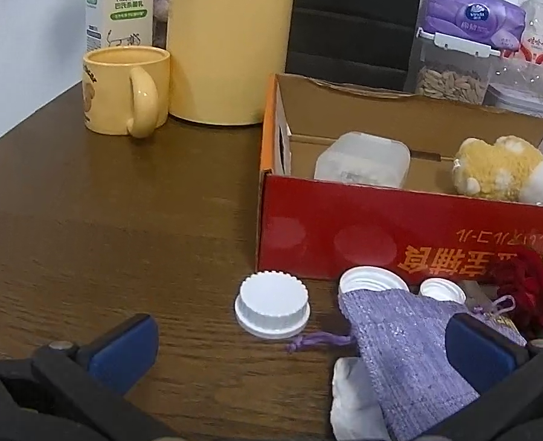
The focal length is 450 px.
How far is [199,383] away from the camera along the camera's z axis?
20.7 cm

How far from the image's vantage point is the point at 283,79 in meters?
0.431

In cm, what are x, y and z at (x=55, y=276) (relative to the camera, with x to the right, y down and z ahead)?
(-13.7, 3.5, 26.1)

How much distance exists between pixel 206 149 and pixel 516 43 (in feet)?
1.397

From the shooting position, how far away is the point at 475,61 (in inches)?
21.05

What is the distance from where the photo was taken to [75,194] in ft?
1.120

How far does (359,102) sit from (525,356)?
1.265 feet

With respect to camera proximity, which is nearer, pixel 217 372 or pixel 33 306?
pixel 217 372

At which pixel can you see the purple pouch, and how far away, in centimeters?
(403, 347), 19.2 centimeters

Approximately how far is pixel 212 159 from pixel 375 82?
292 mm

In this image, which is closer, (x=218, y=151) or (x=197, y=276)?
(x=197, y=276)

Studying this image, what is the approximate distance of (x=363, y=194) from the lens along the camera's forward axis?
0.241 meters

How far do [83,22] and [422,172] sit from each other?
0.604m

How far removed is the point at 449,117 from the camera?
1.469 feet

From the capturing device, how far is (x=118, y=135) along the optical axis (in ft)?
1.458

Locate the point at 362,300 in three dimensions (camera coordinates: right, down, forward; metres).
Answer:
(0.043, 0.039, 0.213)

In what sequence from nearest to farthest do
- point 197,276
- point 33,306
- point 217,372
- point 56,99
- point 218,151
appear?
point 217,372 → point 33,306 → point 197,276 → point 218,151 → point 56,99

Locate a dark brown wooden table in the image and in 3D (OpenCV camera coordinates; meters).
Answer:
(64, 226), at (-0.150, 0.005, 0.305)

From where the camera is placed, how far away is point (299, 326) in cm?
23.9
